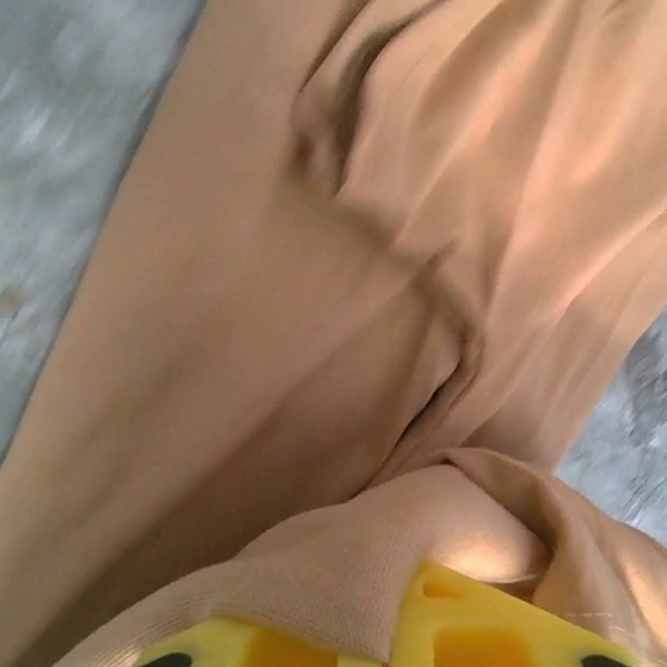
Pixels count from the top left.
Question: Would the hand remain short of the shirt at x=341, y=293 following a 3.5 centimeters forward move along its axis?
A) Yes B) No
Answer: A

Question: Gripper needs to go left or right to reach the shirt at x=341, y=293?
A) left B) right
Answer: A

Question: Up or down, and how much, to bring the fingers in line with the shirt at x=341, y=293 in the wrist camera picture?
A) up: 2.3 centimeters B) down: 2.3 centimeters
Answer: A

